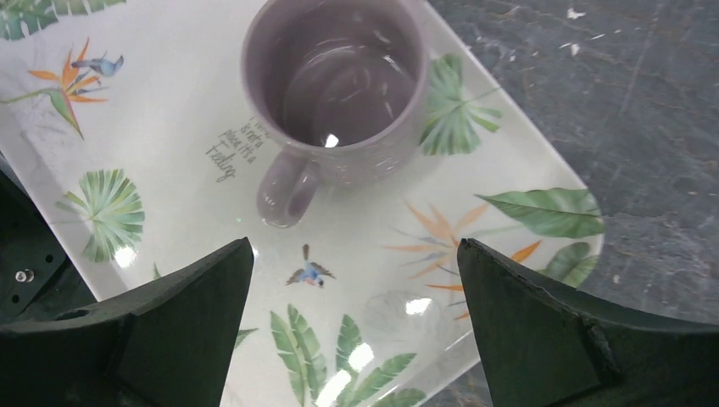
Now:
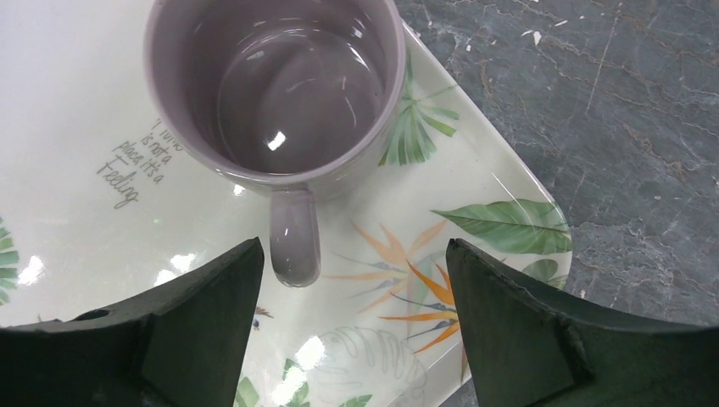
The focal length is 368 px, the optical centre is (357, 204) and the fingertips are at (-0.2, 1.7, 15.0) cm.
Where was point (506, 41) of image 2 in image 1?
[546, 52]
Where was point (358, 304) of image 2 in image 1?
[407, 272]
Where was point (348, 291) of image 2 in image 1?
[399, 260]
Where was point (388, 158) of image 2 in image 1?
[439, 149]
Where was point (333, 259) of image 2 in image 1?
[387, 232]
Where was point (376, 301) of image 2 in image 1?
[424, 270]
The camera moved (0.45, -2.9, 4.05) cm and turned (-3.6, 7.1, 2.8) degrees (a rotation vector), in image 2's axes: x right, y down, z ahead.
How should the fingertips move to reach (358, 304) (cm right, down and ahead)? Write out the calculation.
Match in image 1: (407, 272)
Lens distortion: small
Without the rotation = (407, 272) rotated by (3.6, -7.1, -2.8) degrees = (363, 246)
Parallax in y = 246 - 304 = -58 px
Pixels from centre = 246 - 204 = 42 px
Depth = (focal length × move down - pixels from centre × move ahead) / parallax = (368 × (-2.9) - 42 × 4.05) / (-58) = (-1067.2 - 170.1) / (-58) = -1237.3 / (-58) = 21.3 cm
Right of the camera = (x - centre x) × depth / focal length = (358 - 357) × 21.3 / 368 = 0.1 cm
Down from the camera = (y - centre y) × depth / focal length = (304 - 204) × 21.3 / 368 = 5.8 cm
Offset = (right, down, depth) - fingertips = (0.1, 5.8, 21.3) - (-0.2, 1.7, 15.0) = (0.3, 4.1, 6.3) cm
Between the fingers? no
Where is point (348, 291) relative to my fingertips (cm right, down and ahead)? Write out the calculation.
Match in image 1: (399, 260)
Lens distortion: small
Without the rotation = (399, 260) rotated by (3.6, -7.1, -2.8) degrees = (355, 235)
Parallax in y = 235 - 291 = -56 px
Pixels from centre = 235 - 204 = 31 px
Depth = (focal length × move down - pixels from centre × move ahead) / parallax = (368 × (-2.9) - 31 × 4.05) / (-56) = (-1067.2 - 125.55) / (-56) = -1192.75 / (-56) = 21.3 cm
Right of the camera = (x - centre x) × depth / focal length = (348 - 357) × 21.3 / 368 = -0.5 cm
Down from the camera = (y - centre y) × depth / focal length = (291 - 204) × 21.3 / 368 = 5.0 cm
Offset = (right, down, depth) - fingertips = (-0.5, 5.0, 21.3) - (-0.2, 1.7, 15.0) = (-0.3, 3.3, 6.3) cm
Between the fingers? no
